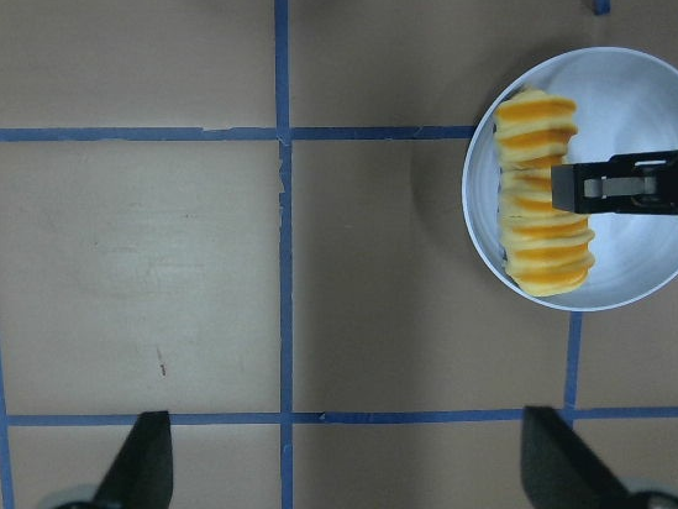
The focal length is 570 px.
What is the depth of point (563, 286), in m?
0.424
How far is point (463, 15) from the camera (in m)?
0.433
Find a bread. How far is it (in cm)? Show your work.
Pixel: (546, 240)
Edge pixels: (526, 90), (555, 293)
Size in the image = sqrt((555 - 526)^2 + (293 - 90)^2) = 205 px
Actual size ≈ 15.1 cm
Distance = focal length * actual size / size in the image = 570 * 15.1 / 205 = 42.0 cm
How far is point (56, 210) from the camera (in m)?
0.455
